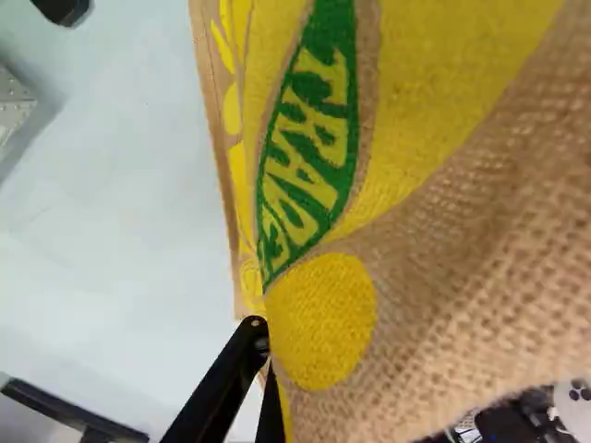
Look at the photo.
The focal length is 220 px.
**camera to the surface at (162, 77) longer than camera to the surface at (145, 219)? Yes or no?**
No.

**What's the distance to the surface at (57, 97) from the camera position? (in centimetres) Digits only.**
37.2

**Estimate the distance between the camera and the surface at (91, 15). (in centimetres) Digits only.**
32.6

**How far is the surface at (143, 90) from where the picture was taken? (in centimetres) Digits only.**
38.4

